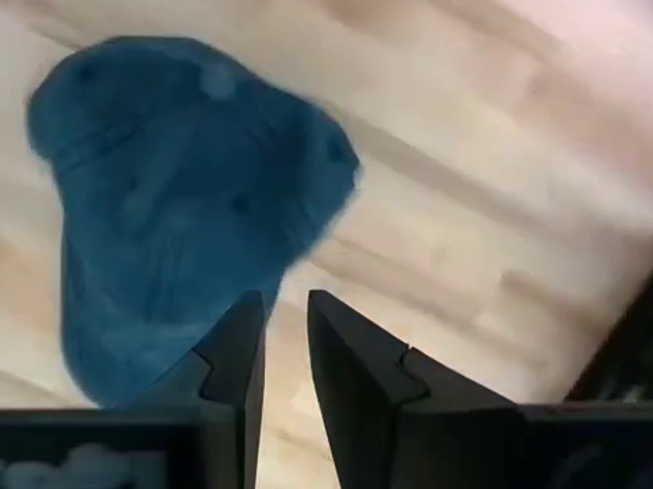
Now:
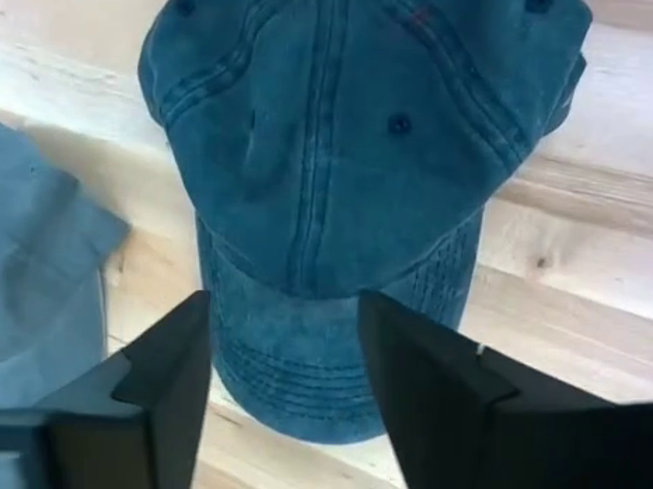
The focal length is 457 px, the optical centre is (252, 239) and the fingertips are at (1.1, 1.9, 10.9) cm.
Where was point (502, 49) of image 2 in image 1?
[310, 178]
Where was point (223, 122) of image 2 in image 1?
[107, 178]
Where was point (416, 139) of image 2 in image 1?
[251, 215]
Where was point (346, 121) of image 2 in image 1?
[209, 195]
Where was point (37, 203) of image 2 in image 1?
out of view
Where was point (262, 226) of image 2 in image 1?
[131, 266]
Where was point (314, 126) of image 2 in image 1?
[185, 195]
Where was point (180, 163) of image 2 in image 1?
[66, 204]
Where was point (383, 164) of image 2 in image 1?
[230, 230]
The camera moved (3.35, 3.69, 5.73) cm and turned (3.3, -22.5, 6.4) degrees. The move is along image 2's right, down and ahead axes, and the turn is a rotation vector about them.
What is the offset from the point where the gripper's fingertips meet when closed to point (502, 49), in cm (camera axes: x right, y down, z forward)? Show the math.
Match in image 1: (310, 178)
Lens distortion: small
With the camera's turn undone = (310, 178) rotated by (-3.3, 22.5, -6.4) degrees = (504, 180)
Disparity in y = 180 − 49 = 131 px
Pixels from centre = 180 − 239 = -59 px
Depth = (focal length × move down − pixels from centre × move ahead) ÷ disparity = (457 × 3.69 − (-59) × 5.73) ÷ 131 = (1686.33 − (-338.07)) ÷ 131 = 2024.4 ÷ 131 = 15.5 cm
Right of the camera = (x − centre x) × depth ÷ focal length = (502 − 252) × 15.5 ÷ 457 = 8.5 cm
Down from the camera = (y − centre y) × depth ÷ focal length = (49 − 239) × 15.5 ÷ 457 = -6.4 cm
Offset = (right, down, depth) − fingertips = (8.5, -6.4, 15.5) − (1.1, 1.9, 10.9) = (7.4, -8.3, 4.6) cm
If I closed now, would that point be between the fingertips? no
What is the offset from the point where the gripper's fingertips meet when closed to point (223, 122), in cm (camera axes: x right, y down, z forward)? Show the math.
Match in image 1: (107, 178)
Lens distortion: small
With the camera's turn undone = (107, 178) rotated by (-3.3, 22.5, -6.4) degrees = (287, 213)
Disparity in y = 213 − 122 = 91 px
Pixels from centre = 213 − 239 = -26 px
Depth = (focal length × move down − pixels from centre × move ahead) ÷ disparity = (457 × 3.69 − (-26) × 5.73) ÷ 91 = (1686.33 − (-148.98)) ÷ 91 = 1835.31 ÷ 91 = 20.2 cm
Right of the camera = (x − centre x) × depth ÷ focal length = (223 − 252) × 20.2 ÷ 457 = -1.3 cm
Down from the camera = (y − centre y) × depth ÷ focal length = (122 − 239) × 20.2 ÷ 457 = -5.2 cm
Offset = (right, down, depth) − fingertips = (-1.3, -5.2, 20.2) − (1.1, 1.9, 10.9) = (-2.4, -7.1, 9.3) cm
If I closed now, would that point be between the fingertips? no
